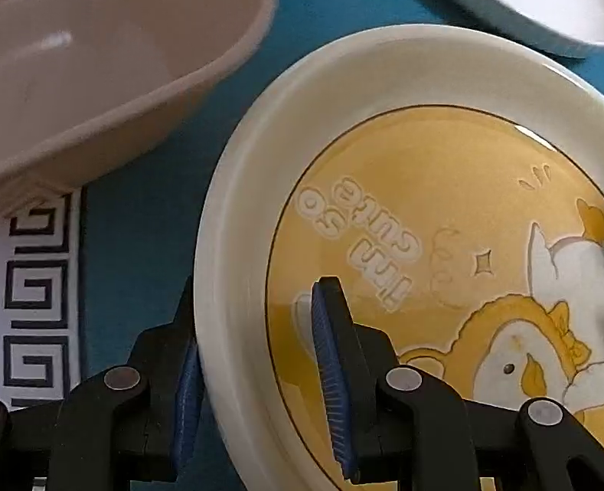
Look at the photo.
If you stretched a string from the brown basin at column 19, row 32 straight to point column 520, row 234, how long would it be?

Approx. 225 mm.

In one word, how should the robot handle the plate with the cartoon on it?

Gently

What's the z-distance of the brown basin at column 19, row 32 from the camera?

Approx. 164 mm.

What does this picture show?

A black gripper with blue-lined fingers is at the rim of a cream and yellow plate with a cartoon design, beside a pinkish-brown container on a blue surface.

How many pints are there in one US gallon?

8 pints

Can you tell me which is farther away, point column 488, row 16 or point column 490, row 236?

Point column 488, row 16.

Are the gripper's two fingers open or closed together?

Open

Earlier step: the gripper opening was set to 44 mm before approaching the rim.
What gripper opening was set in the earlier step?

44 mm

